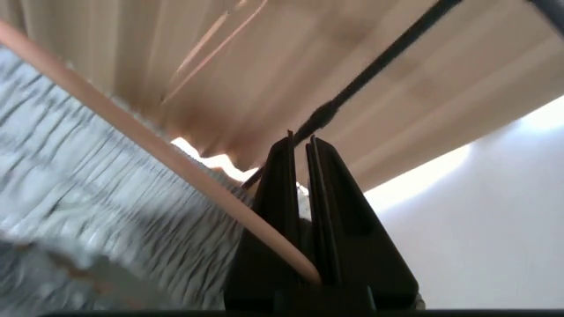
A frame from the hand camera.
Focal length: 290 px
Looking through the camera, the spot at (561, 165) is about 77.2 cm away.
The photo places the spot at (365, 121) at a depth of 108.1 cm.
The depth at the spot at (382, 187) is 125.9 cm.
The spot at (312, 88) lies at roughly 91.4 cm from the camera.
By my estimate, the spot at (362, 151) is 123.6 cm from the camera.
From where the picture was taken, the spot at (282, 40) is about 74.9 cm away.
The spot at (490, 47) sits 77.5 cm from the camera.
